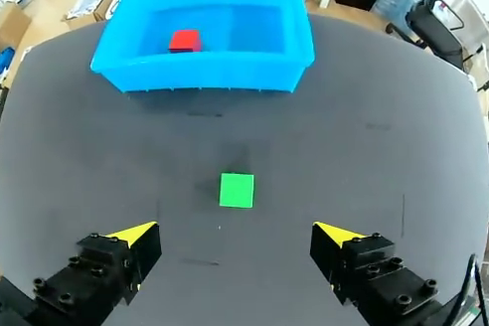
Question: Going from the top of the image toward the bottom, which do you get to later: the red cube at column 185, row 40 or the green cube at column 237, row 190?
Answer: The green cube.

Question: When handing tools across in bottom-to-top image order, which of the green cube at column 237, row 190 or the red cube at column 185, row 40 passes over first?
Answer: The green cube.

